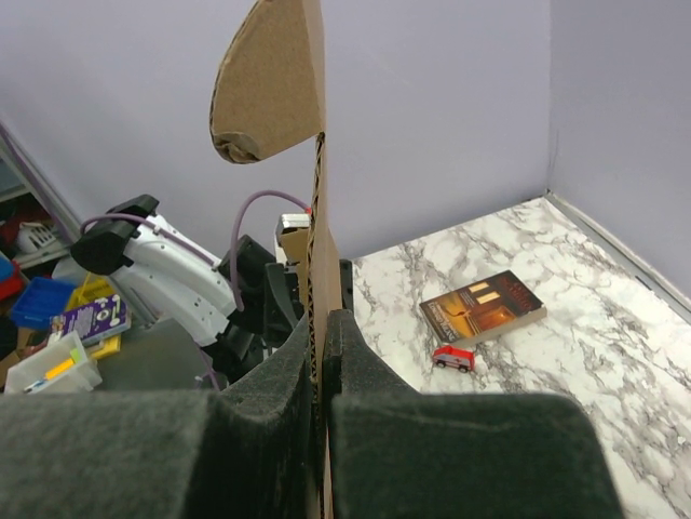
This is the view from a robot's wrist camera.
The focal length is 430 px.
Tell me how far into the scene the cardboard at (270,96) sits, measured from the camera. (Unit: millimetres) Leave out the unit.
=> 122
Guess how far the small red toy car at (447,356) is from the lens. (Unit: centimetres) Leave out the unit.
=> 72.0
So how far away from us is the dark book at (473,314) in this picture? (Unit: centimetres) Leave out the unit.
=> 78.9
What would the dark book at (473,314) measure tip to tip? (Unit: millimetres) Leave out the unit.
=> 195
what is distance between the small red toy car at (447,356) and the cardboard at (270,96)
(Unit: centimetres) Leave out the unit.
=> 66.2
